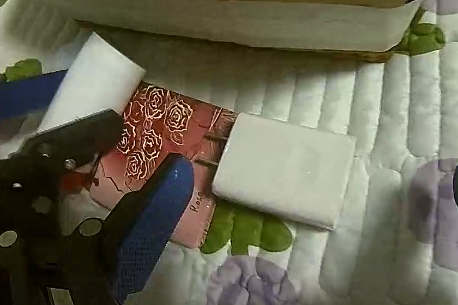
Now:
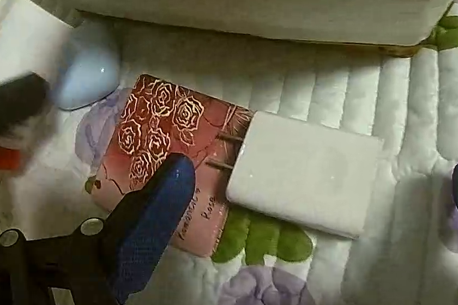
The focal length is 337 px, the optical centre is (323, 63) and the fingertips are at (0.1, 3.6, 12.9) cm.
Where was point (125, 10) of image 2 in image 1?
[123, 21]
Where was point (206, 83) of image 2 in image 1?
[197, 87]
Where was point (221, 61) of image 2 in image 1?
[216, 66]
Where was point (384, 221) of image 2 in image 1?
[358, 214]
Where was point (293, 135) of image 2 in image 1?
[275, 135]
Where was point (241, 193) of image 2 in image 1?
[227, 188]
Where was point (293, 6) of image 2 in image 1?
[274, 17]
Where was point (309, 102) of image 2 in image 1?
[290, 104]
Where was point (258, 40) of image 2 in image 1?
[245, 47]
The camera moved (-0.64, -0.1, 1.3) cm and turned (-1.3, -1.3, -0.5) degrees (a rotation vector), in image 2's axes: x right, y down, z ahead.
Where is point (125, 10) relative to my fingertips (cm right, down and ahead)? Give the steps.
Same point in image 1: (123, 21)
Lens distortion: too large to triangulate
Estimated depth ≈ 14.5 cm
Right of the camera ≈ -9.9 cm
Down from the camera ≈ -2.6 cm
From the fingertips = (right, down, depth) - fingertips = (-9.9, -2.6, 14.5) - (0.1, 3.6, 12.9) = (-10.0, -6.2, 1.6) cm
Between the fingers? no
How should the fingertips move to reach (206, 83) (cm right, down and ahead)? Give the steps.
Same point in image 1: (197, 87)
Lens distortion: small
Without the rotation = (197, 87) rotated by (1.3, 1.3, 0.5) degrees = (206, 78)
Disparity in y = 78 - 83 = -5 px, too small to triangulate
Estimated depth ≈ 15.7 cm
Right of the camera ≈ -5.7 cm
Down from the camera ≈ 1.0 cm
From the fingertips = (right, down, depth) - fingertips = (-5.7, 1.0, 15.7) - (0.1, 3.6, 12.9) = (-5.8, -2.6, 2.8) cm
Between the fingers? no
